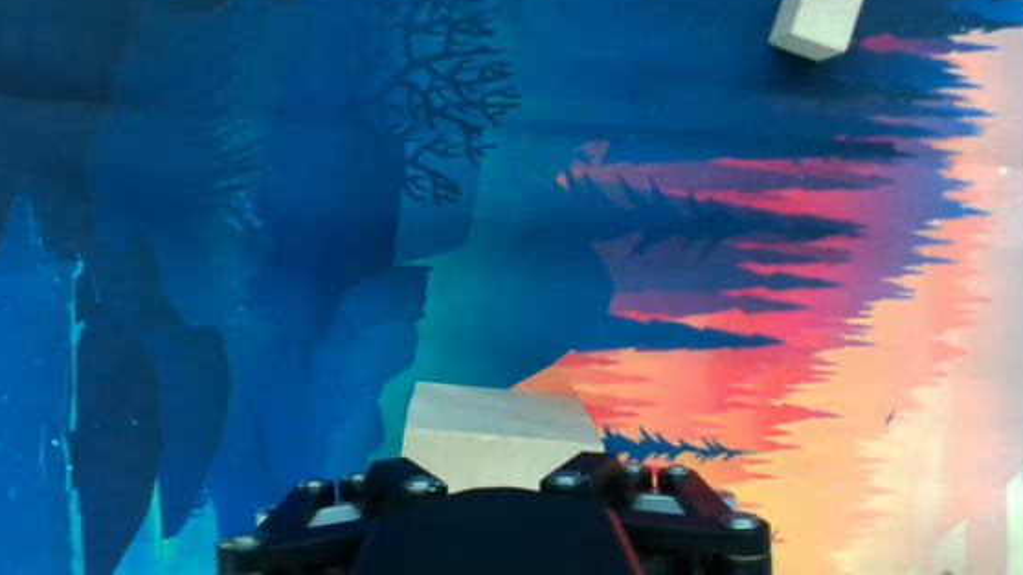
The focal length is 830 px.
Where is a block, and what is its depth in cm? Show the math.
Position in the image: (820, 6)
Edge pixels: (781, 6), (852, 31)
Size in pixels = sqrt((852 - 781)**2 + (31 - 6)**2) = 75 px
Real size ~ 2.5 cm
Distance = focal length * real size / size in pixels = 830 * 2.5 / 75 = 27.7 cm
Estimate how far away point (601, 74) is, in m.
0.29
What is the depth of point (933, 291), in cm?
30.5
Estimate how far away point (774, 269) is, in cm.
30.1
